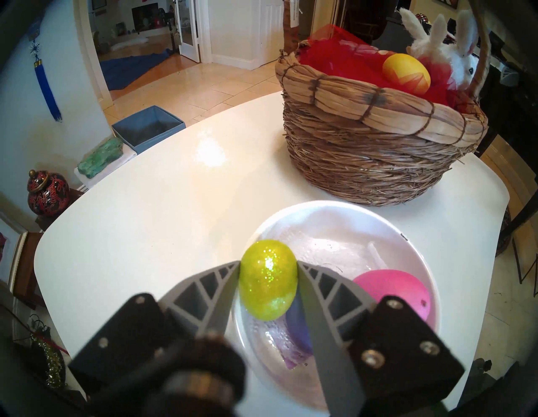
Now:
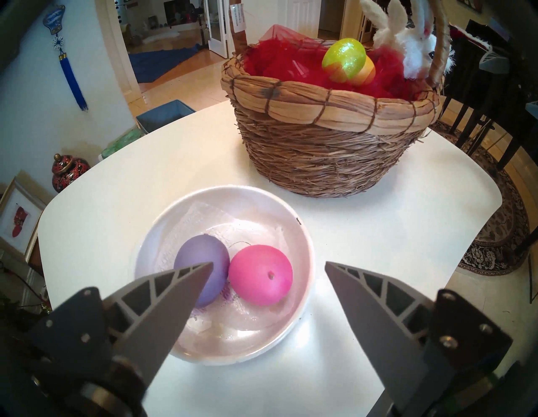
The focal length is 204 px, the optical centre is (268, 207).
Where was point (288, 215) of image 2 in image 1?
[390, 232]
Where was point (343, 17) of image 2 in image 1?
[314, 19]
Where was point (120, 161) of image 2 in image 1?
[134, 175]
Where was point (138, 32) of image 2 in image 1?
[106, 39]
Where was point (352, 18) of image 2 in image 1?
[322, 20]
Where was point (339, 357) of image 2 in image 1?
hidden
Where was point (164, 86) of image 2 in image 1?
[136, 93]
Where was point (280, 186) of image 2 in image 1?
[338, 197]
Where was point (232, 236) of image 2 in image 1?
[314, 257]
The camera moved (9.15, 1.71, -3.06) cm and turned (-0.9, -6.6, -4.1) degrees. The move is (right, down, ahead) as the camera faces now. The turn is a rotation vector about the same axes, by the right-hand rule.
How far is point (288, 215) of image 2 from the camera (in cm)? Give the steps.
Match in image 1: (390, 232)
Lens distortion: small
With the camera's turn undone = (390, 232) rotated by (0.9, 6.6, 4.1) degrees = (422, 241)
Parallax in x = 422 - 288 = 134 px
Pixels from centre = 422 - 268 = 154 px
Depth = (focal length * move right - pixels from centre * move ahead) / parallax = (204 * 9.15 - 154 * (-3.06)) / 134 = (1866.6 - (-471.24)) / 134 = 2337.84 / 134 = 17.4 cm
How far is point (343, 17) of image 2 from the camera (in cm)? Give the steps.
Match in image 1: (314, 19)
Lens distortion: too large to triangulate
Depth ~ 325.0 cm
